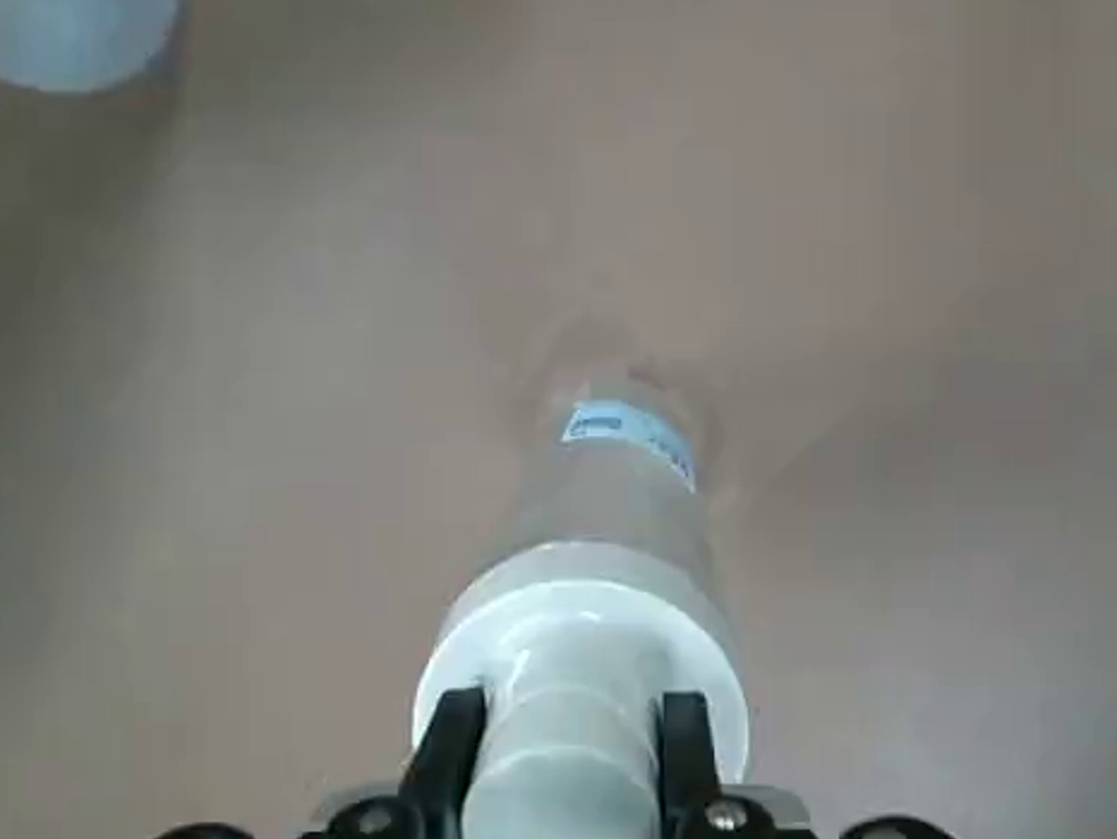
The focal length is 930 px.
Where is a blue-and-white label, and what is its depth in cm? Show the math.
Position in the image: (598, 418)
Opposite edges: (574, 415), (691, 458)
Size in pixels = sqrt((691 - 574)^2 + (458 - 415)^2) = 125 px
Actual size: about 4.1 cm
Depth = focal length * actual size / size in pixels = 930 * 4.1 / 125 = 30.5 cm
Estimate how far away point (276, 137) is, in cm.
35.8
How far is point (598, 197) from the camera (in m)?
0.374
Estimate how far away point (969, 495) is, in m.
0.411
